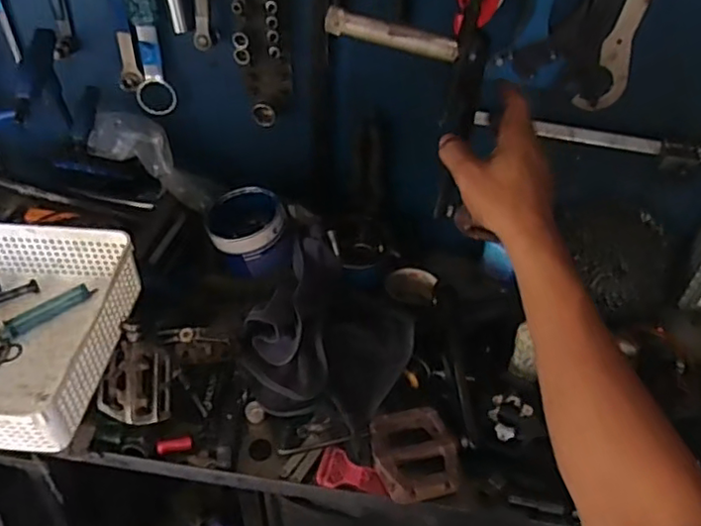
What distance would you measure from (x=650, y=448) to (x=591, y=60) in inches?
19.65

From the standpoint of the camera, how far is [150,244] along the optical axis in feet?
2.803

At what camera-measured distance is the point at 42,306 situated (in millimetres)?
731

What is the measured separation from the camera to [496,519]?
697 mm

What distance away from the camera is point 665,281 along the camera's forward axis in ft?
2.873

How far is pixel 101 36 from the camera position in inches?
32.12

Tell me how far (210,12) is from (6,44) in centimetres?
31.7

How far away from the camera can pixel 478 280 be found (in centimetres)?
91.9

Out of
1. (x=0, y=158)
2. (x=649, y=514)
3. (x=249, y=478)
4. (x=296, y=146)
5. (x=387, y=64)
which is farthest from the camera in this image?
(x=0, y=158)

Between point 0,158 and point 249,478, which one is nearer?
point 249,478

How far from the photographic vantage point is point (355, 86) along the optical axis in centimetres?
81.0

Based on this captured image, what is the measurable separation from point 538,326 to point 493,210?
0.098m

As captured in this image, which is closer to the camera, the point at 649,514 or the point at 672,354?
the point at 649,514

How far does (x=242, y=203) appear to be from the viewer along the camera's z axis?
2.726 feet

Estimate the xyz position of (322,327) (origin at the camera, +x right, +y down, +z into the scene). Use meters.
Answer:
(-0.035, 0.080, 0.775)

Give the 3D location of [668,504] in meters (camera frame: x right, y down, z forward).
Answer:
(0.198, 0.150, 0.382)

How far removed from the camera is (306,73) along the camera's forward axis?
0.802m

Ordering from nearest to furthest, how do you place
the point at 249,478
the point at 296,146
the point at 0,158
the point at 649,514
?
the point at 649,514, the point at 249,478, the point at 296,146, the point at 0,158

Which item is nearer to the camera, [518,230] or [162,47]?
[518,230]

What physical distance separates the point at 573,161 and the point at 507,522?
1.520ft

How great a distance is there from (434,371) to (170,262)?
1.325 ft

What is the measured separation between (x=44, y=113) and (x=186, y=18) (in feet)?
0.940

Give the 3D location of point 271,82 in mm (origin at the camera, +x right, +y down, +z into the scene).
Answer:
(-106, -245, 817)
